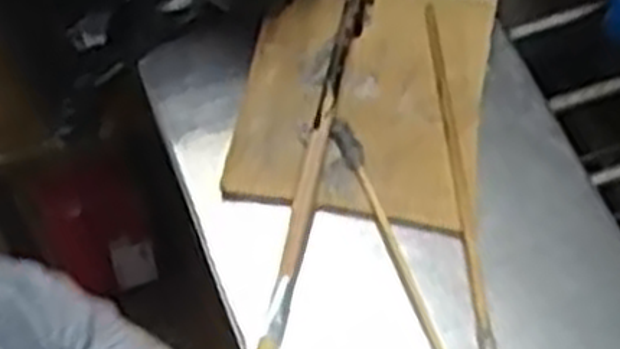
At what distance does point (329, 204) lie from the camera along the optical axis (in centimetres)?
67.0

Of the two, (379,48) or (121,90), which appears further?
(121,90)

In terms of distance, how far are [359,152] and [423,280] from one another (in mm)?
91

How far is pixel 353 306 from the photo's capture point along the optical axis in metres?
0.641

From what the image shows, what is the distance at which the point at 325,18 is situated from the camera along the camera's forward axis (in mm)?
735

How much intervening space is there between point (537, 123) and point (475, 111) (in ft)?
0.138

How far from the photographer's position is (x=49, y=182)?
121.2 centimetres

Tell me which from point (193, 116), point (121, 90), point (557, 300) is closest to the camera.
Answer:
point (557, 300)

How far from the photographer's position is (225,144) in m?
0.715

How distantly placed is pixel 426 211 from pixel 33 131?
1.954 ft

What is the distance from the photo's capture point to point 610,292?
2.107 feet

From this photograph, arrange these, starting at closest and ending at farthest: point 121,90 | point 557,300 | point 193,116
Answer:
point 557,300 < point 193,116 < point 121,90

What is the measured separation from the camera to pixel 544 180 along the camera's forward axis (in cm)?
68.2

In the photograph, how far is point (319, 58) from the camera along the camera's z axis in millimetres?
719

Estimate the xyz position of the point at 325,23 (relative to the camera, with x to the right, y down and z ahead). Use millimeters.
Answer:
(10, -99, 732)

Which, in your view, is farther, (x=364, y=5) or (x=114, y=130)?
(x=114, y=130)

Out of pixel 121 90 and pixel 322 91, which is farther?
pixel 121 90

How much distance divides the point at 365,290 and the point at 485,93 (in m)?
0.162

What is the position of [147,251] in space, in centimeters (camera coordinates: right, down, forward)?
(-18.9, 9.1, 131.0)

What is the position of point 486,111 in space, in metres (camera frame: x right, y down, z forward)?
(0.114, -0.041, 0.707)

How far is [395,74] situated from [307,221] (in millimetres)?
121

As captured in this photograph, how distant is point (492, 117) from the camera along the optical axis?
2.315ft

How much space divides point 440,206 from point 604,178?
14.4 centimetres
